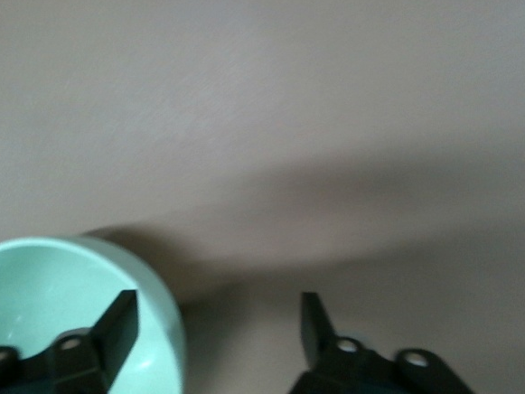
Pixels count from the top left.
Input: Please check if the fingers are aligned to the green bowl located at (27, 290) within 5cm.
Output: No.
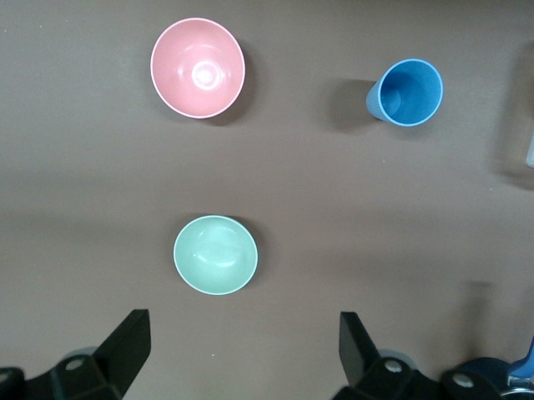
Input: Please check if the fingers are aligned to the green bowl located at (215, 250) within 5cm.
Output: No.
